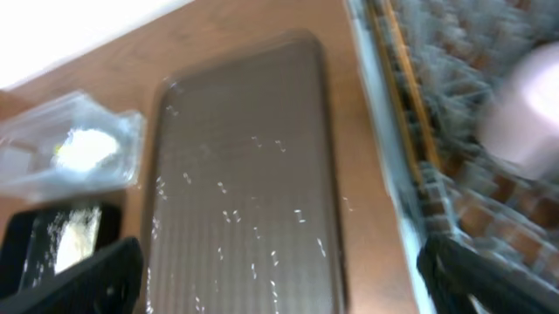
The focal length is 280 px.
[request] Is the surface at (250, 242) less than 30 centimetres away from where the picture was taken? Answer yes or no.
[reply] no
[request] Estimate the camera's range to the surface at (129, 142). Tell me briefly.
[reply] It's 51.2 centimetres away.
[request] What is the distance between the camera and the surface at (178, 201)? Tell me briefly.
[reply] It's 42.8 centimetres away.
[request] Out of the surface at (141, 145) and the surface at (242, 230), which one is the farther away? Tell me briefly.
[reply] Farther: the surface at (141, 145)
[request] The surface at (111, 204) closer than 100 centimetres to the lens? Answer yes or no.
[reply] yes
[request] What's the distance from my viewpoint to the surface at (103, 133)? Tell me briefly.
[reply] I'd say 50.2 centimetres.
